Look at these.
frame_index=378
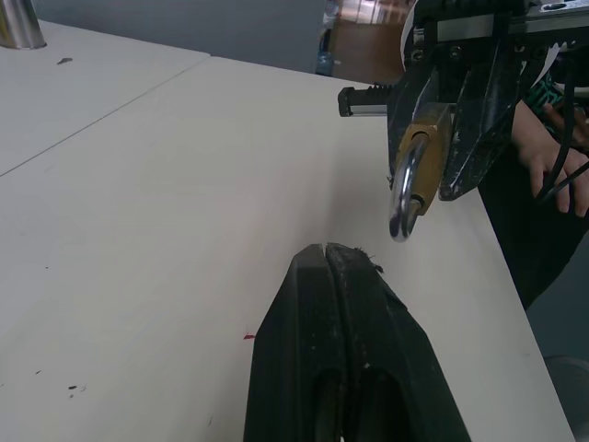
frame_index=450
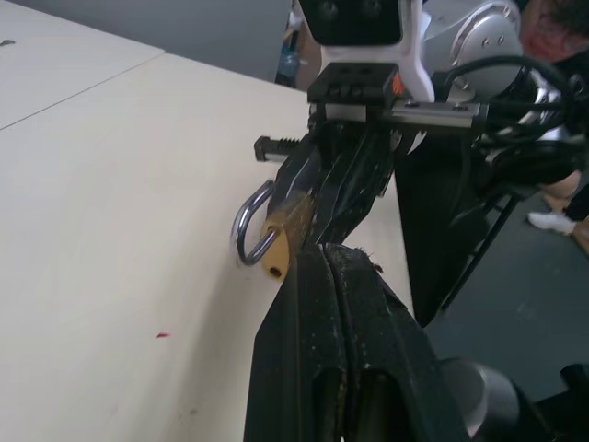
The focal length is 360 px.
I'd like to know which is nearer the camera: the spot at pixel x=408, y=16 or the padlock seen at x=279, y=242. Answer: padlock seen at x=279, y=242
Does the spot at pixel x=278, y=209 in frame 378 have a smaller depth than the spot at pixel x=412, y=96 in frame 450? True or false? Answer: False
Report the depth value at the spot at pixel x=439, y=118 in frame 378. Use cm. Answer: 9.7
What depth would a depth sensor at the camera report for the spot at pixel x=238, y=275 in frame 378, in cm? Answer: 21.5
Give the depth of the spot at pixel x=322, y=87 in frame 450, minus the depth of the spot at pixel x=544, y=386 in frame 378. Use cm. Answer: -3.4
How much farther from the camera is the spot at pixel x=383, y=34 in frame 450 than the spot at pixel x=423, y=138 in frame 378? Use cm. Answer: 5.2
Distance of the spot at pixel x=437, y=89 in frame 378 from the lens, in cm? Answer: 13.4
